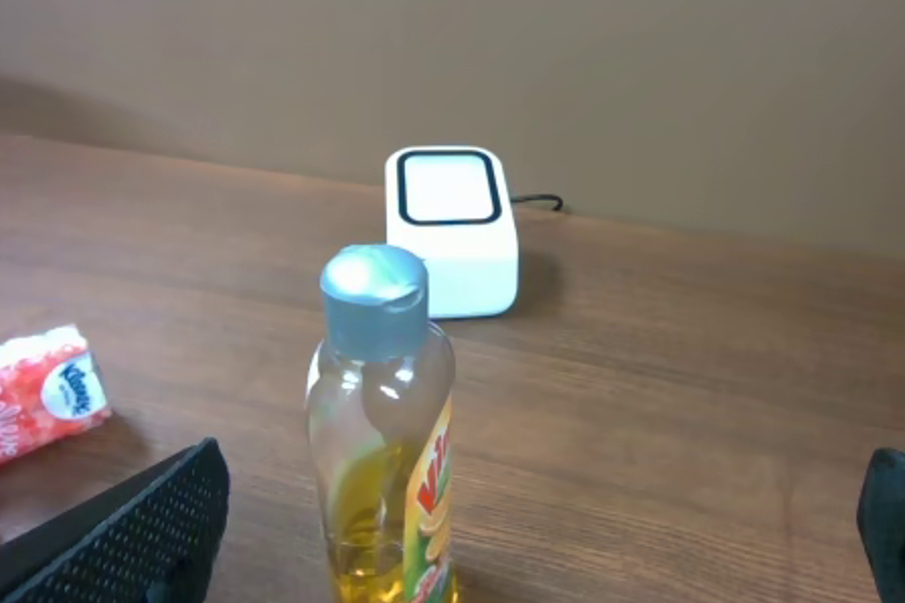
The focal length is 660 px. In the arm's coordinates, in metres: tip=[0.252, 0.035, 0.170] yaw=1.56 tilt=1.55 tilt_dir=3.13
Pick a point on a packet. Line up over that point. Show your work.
Packet: pixel (25, 401)
Where the gripper would land: below the image
Error right in the image ≈ -0.241 m
Error up in the image ≈ 0.173 m
Image right, in the arm's axes = (cos(yaw), sin(yaw)) = (cos(1.56), sin(1.56)) = (0.011, 1.000)
Image up, in the arm's axes = (-sin(yaw), cos(yaw)) = (-1.000, 0.011)
Move = error right × image right + error up × image up = -0.241 × (0.011, 1.000) + 0.173 × (-1.000, 0.011) = (-0.176, -0.239) m
Target = tip + move = (0.252, 0.035) + (-0.176, -0.239) = (0.076, -0.204) m
Length of the move = √((-0.176)² + (-0.239)²) = 0.297 m
Lined up before the move (within 0.02 m)? 0.297 ≥ 0.02, so no
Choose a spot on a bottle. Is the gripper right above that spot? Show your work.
Bottle: pixel (385, 423)
Where the gripper would land: below the image
Error right in the image ≈ -0.044 m
Error up in the image ≈ 0.081 m
Image right, in the arm's axes = (cos(yaw), sin(yaw)) = (cos(1.56), sin(1.56)) = (0.011, 1.000)
Image up, in the arm's axes = (-sin(yaw), cos(yaw)) = (-1.000, 0.011)
Move = error right × image right + error up × image up = -0.044 × (0.011, 1.000) + 0.081 × (-1.000, 0.011) = (-0.081, -0.043) m
Target = tip + move = (0.252, 0.035) + (-0.081, -0.043) = (0.171, -0.008) m
Length of the move = √((-0.081)² + (-0.043)²) = 0.092 m
Lined up (within 0.02 m)? 0.092 ≥ 0.02, so no
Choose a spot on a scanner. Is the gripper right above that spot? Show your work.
Scanner: pixel (452, 229)
Where the gripper would land: below the image
Error right in the image ≈ -0.059 m
Error up in the image ≈ 0.338 m
Image right, in the arm's axes = (cos(yaw), sin(yaw)) = (cos(1.56), sin(1.56)) = (0.011, 1.000)
Image up, in the arm's axes = (-sin(yaw), cos(yaw)) = (-1.000, 0.011)
Move = error right × image right + error up × image up = -0.059 × (0.011, 1.000) + 0.338 × (-1.000, 0.011) = (-0.339, -0.055) m
Target = tip + move = (0.252, 0.035) + (-0.339, -0.055) = (-0.087, -0.020) m
Length of the move = √((-0.339)² + (-0.055)²) = 0.343 m
Lined up (within 0.02 m)? 0.343 ≥ 0.02, so no
